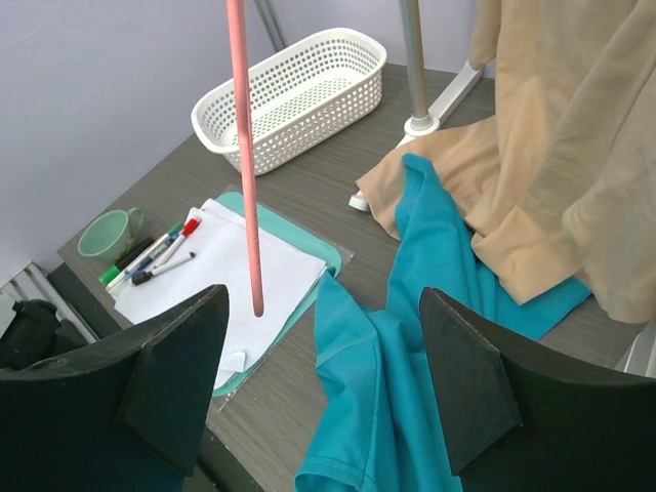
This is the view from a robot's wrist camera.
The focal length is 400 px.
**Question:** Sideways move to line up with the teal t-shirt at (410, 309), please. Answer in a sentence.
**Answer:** Compared with the fingertips, the teal t-shirt at (410, 309) sits off to the side by 9.2 cm to the right.

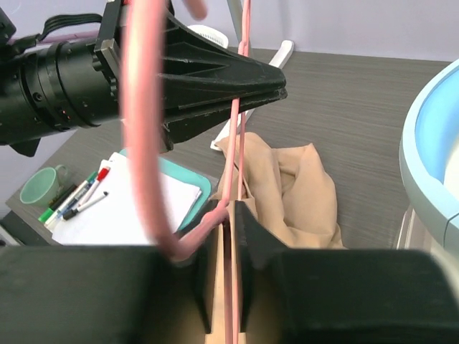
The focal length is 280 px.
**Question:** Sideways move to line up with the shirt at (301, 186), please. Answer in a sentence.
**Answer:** Compared with the fingertips, the shirt at (301, 186) sits off to the side by 11.4 cm to the right.

